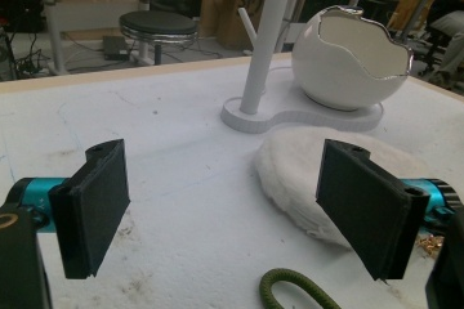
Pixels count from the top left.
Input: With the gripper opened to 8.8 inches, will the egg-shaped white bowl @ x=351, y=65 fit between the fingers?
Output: Yes
